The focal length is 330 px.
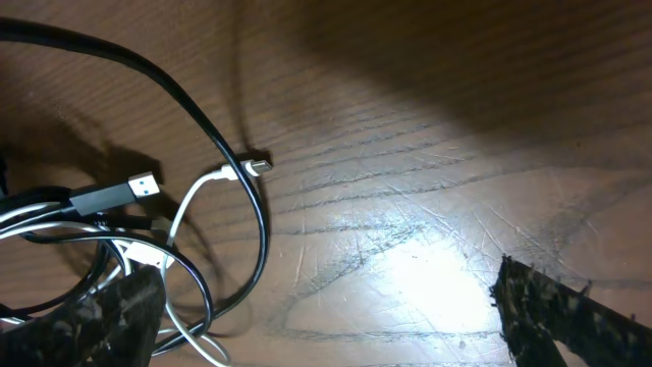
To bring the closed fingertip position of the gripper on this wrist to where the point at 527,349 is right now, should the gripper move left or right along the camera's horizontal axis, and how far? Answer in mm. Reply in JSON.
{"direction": "right", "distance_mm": 51}

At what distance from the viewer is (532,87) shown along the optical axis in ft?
0.400

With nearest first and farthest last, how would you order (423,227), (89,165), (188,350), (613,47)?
(613,47), (423,227), (89,165), (188,350)

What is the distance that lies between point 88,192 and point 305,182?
11.4 centimetres

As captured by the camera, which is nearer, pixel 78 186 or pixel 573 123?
pixel 573 123

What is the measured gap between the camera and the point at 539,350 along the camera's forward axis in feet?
0.264

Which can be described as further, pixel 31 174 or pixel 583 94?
pixel 31 174

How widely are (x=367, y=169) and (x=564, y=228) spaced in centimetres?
8.4

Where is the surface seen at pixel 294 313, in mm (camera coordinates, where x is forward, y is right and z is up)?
(184, -16, -73)

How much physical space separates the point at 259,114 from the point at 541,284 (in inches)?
4.91

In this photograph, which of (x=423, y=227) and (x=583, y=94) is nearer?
(x=583, y=94)

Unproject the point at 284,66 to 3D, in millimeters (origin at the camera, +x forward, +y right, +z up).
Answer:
(144, -17, 50)

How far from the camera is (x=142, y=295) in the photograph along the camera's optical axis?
8.4 cm

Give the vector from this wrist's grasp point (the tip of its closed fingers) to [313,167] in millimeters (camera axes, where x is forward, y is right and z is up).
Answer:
(60, -4, 42)

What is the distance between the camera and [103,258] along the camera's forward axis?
198mm

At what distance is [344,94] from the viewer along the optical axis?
5.54 inches

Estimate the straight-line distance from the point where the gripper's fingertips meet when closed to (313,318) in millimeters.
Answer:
96

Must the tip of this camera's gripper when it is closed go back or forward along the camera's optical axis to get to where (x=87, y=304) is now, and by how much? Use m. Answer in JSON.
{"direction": "back", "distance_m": 0.022}

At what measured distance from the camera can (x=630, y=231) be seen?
5.02 inches

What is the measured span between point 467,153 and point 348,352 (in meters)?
0.124

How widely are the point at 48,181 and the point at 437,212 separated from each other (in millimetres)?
230

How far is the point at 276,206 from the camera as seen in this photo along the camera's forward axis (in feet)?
0.546

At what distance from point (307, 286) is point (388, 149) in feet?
0.281

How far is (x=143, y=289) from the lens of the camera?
0.278 ft

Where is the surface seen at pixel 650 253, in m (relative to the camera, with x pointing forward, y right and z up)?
(0.128, 0.128, -0.028)

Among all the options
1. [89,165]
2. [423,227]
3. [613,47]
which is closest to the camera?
[613,47]

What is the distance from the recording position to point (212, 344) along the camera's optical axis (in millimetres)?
209
